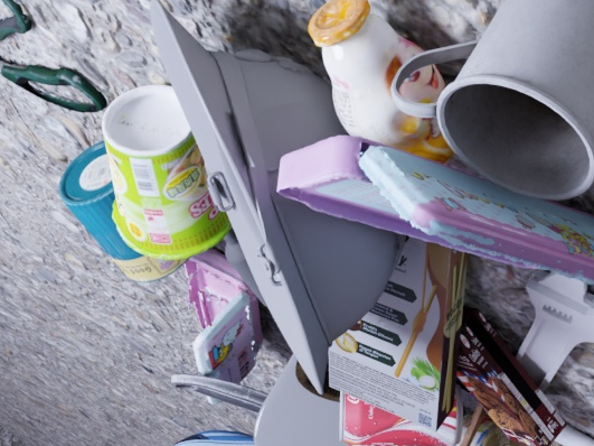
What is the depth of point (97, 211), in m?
0.861
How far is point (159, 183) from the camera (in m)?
0.737
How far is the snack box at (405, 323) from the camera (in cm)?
78.7
